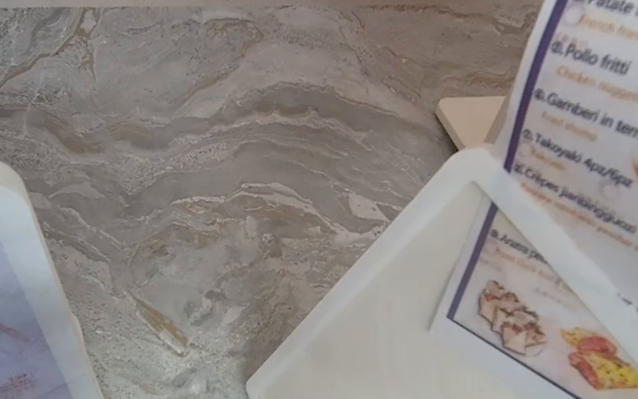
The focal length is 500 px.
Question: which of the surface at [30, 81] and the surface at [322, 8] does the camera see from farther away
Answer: The surface at [322, 8].

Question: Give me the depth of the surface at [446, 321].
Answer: 7.7 inches.

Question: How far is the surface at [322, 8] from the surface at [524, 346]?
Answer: 15.8 inches.

